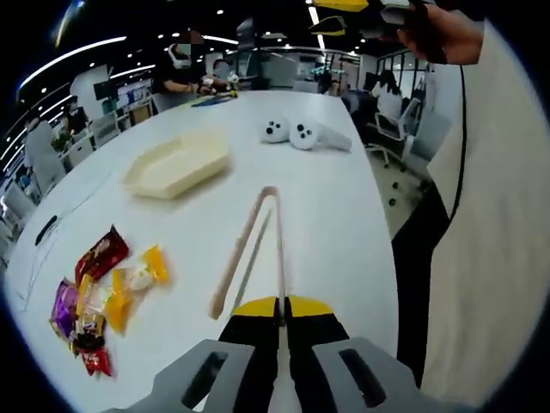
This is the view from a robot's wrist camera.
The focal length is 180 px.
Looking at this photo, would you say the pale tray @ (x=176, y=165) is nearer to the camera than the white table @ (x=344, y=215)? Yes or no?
no
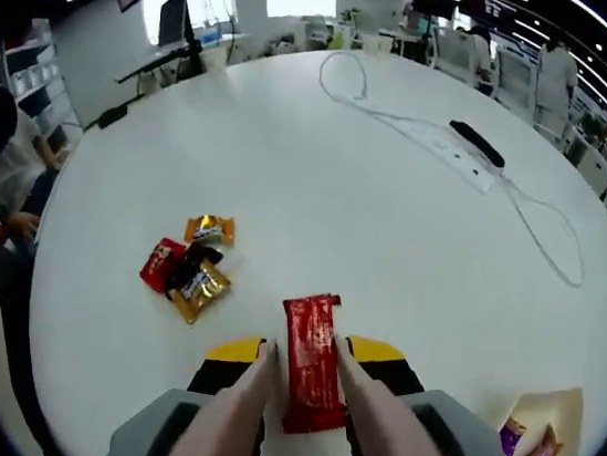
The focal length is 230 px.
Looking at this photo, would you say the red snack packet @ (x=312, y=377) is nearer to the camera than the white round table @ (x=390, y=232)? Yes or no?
yes
